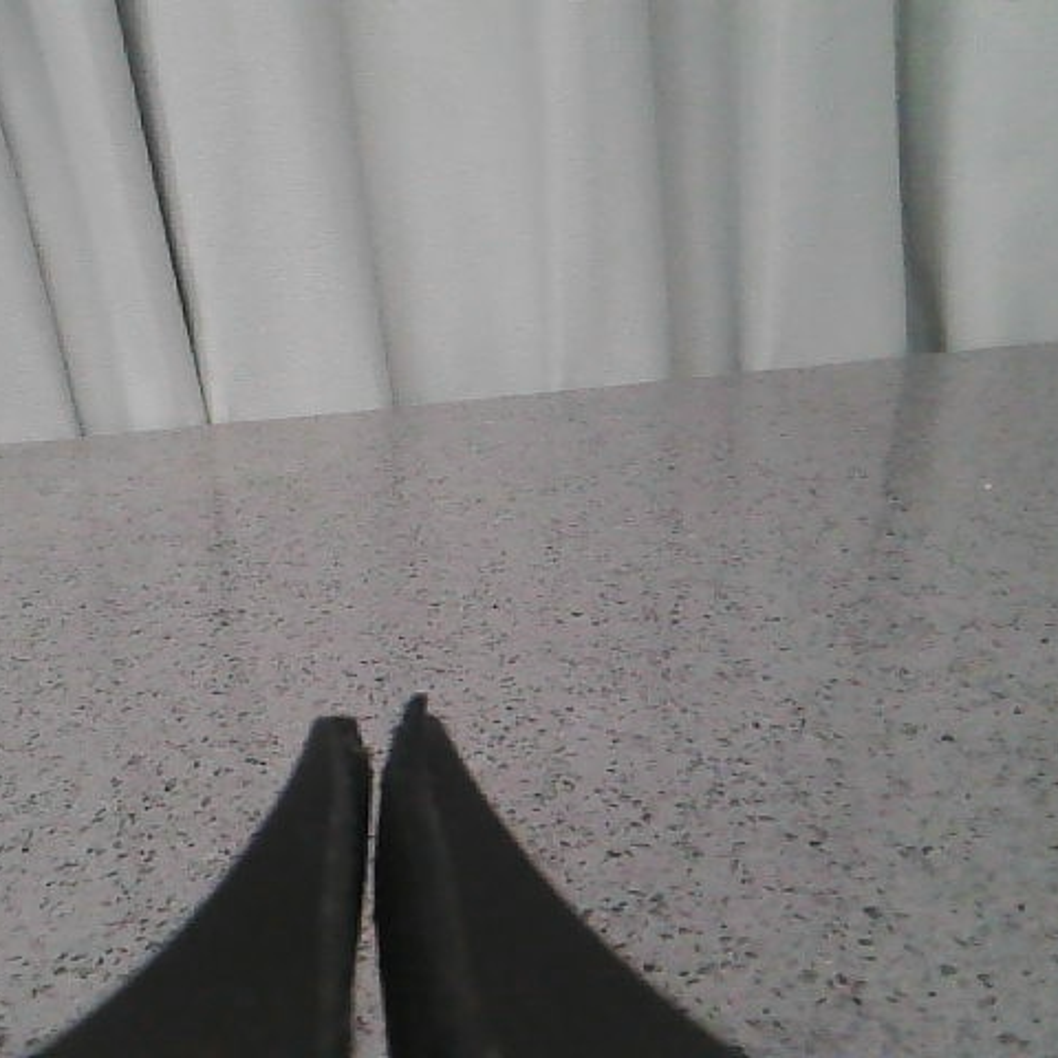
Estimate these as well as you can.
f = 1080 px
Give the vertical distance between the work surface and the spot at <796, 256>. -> ~2.5 in
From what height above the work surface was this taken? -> ~6.7 in
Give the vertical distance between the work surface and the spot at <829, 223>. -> ~3.1 in
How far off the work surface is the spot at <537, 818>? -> ~0.0 in
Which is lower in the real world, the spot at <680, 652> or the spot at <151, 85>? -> the spot at <680, 652>
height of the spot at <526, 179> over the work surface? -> ~4.6 in
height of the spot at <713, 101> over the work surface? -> ~5.7 in
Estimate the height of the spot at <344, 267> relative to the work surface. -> ~3.2 in
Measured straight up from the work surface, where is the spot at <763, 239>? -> ~2.9 in
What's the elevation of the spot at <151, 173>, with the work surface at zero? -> ~5.5 in
